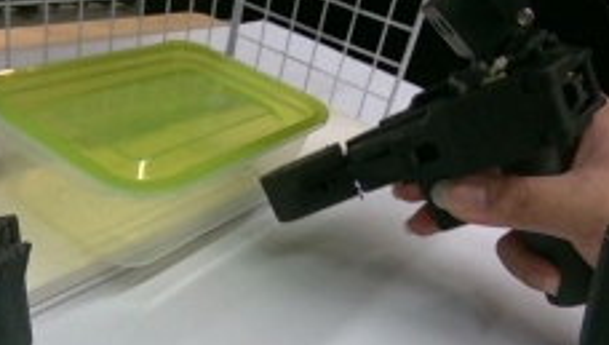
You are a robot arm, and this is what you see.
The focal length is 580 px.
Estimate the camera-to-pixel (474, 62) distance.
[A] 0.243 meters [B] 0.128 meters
A
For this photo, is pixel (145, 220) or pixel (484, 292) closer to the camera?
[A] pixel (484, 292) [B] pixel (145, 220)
B
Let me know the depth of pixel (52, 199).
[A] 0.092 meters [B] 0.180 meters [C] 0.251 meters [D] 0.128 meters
C
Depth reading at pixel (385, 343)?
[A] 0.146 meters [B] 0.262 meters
B
